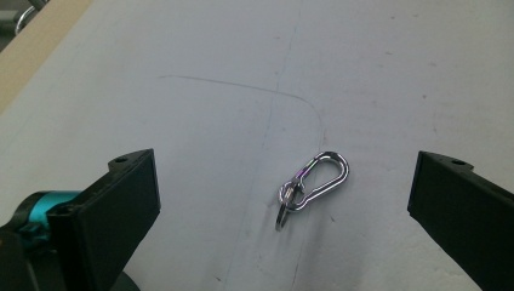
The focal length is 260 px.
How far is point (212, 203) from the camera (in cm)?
16.0
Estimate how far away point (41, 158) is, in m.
0.182
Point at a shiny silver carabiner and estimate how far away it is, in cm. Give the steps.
Location: (293, 188)
Edge pixels: (280, 206), (344, 158)
Size in pixels = sqrt((344 - 280)^2 + (206 - 158)^2) = 80 px
Real size: about 5.1 cm
Depth = focal length * real size / size in pixels = 260 * 5.1 / 80 = 16.6 cm
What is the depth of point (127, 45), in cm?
22.8
